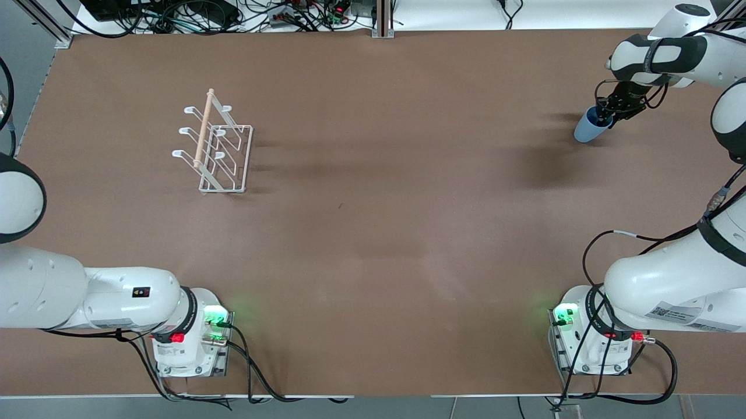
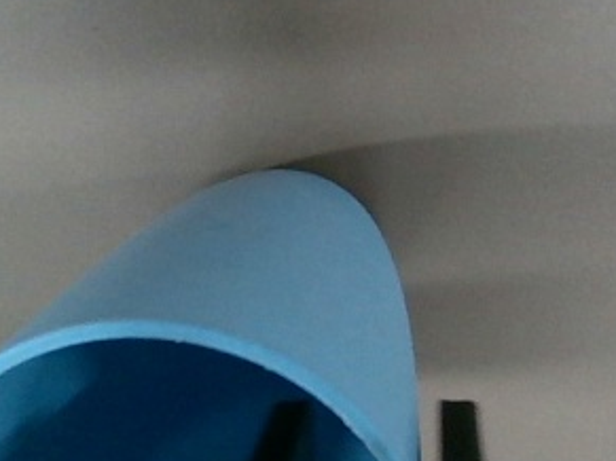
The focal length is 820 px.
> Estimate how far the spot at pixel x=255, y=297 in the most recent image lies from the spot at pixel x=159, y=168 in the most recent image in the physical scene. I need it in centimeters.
around 10.0cm
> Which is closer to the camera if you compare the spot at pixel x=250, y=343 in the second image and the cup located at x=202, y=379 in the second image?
the spot at pixel x=250, y=343 in the second image
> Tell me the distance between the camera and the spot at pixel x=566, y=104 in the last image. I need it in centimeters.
around 20.2cm
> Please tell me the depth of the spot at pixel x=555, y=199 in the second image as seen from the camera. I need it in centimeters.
around 21.2cm
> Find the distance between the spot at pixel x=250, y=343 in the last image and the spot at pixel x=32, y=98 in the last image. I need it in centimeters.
around 13.0cm
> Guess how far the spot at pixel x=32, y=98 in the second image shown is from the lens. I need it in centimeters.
around 22.5cm
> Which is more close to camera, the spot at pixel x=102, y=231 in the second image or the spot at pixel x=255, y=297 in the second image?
the spot at pixel x=255, y=297 in the second image
